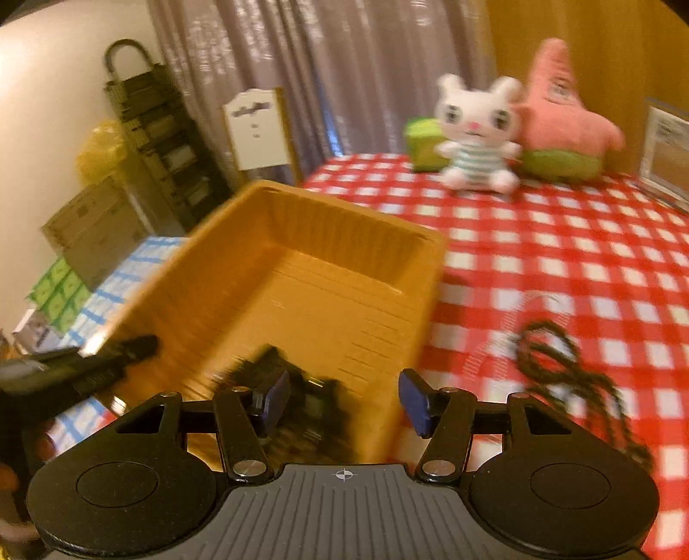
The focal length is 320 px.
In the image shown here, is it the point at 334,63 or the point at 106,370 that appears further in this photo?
the point at 334,63

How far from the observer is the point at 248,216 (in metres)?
0.317

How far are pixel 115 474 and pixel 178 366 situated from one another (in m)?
0.236

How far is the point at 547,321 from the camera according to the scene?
0.250 m

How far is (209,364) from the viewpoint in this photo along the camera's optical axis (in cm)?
26.4

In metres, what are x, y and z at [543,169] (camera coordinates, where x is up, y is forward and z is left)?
(0.206, 0.415, -0.318)

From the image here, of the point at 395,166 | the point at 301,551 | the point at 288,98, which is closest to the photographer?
the point at 301,551

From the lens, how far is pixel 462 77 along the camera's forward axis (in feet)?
3.468

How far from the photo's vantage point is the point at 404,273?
1.046 ft

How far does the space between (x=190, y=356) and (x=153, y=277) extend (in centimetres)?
8.0

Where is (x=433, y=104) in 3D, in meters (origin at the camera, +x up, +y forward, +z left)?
(0.868, 1.216, -0.400)

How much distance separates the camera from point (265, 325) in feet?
0.957

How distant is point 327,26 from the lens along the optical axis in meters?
1.096

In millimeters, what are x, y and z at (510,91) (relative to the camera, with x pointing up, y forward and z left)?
(302, 352, -242)

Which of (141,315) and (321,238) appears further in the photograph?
(321,238)

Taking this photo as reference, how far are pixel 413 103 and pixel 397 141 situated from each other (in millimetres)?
212

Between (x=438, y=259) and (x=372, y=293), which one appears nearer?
(x=438, y=259)

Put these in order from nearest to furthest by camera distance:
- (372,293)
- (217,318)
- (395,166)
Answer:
1. (217,318)
2. (372,293)
3. (395,166)

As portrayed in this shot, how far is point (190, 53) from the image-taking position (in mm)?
1376

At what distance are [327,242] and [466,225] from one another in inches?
7.49

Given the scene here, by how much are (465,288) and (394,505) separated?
11.57 inches

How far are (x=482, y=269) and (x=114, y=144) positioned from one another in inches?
73.01

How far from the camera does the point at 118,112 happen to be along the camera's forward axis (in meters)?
1.332
